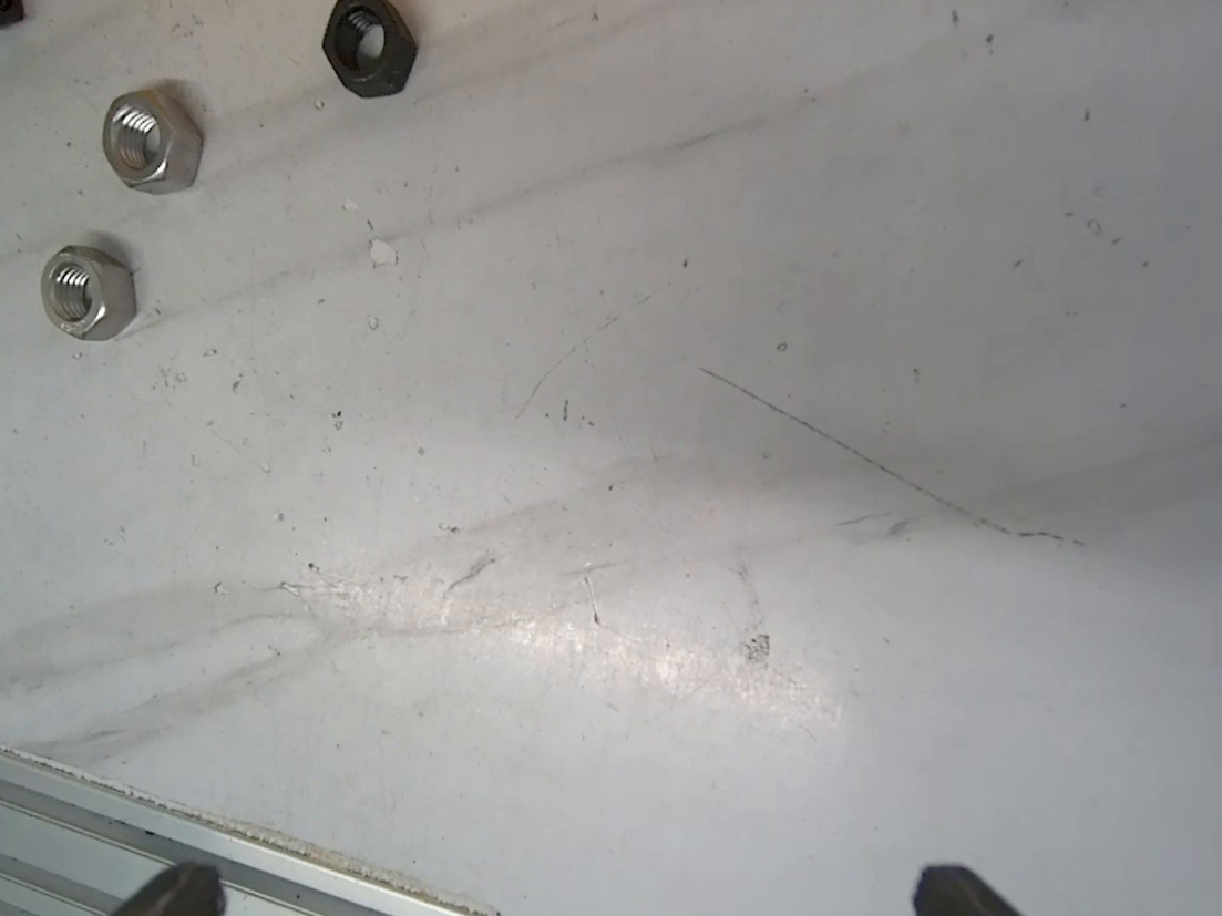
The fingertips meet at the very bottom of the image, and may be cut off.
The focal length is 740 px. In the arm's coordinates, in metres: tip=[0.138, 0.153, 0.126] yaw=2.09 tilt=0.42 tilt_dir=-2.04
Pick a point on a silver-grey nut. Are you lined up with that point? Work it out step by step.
Silver-grey nut: pixel (149, 133)
Going straight down, the gripper lands at: (673, 630)
Error right in the image ≈ -0.159 m
Error up in the image ≈ 0.132 m
Image right, in the arm's axes = (cos(yaw), sin(yaw)) = (cos(2.09), sin(2.09)) = (-0.496, 0.868)
Image up, in the arm's axes = (-sin(yaw), cos(yaw)) = (-0.868, -0.496)
Move = error right × image right + error up × image up = -0.159 × (-0.496, 0.868) + 0.132 × (-0.868, -0.496) = (-0.036, -0.203) m
New position = tip + move = (0.138, 0.153) + (-0.036, -0.203) = (0.102, -0.050) m
Distance to move = √((-0.036)² + (-0.203)²) = 0.206 m
Lined up (within 0.02 m)? 0.206 ≥ 0.02, so no
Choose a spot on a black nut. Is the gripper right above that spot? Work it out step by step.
Black nut: pixel (363, 13)
Going straight down, the gripper lands at: (673, 630)
Error right in the image ≈ -0.083 m
Error up in the image ≈ 0.153 m
Image right, in the arm's axes = (cos(yaw), sin(yaw)) = (cos(2.09), sin(2.09)) = (-0.496, 0.868)
Image up, in the arm's axes = (-sin(yaw), cos(yaw)) = (-0.868, -0.496)
Move = error right × image right + error up × image up = -0.083 × (-0.496, 0.868) + 0.153 × (-0.868, -0.496) = (-0.092, -0.148) m
New position = tip + move = (0.138, 0.153) + (-0.092, -0.148) = (0.046, 0.005) m
Distance to move = √((-0.092)² + (-0.148)²) = 0.174 m
Lined up (within 0.02 m)? 0.174 ≥ 0.02, so no
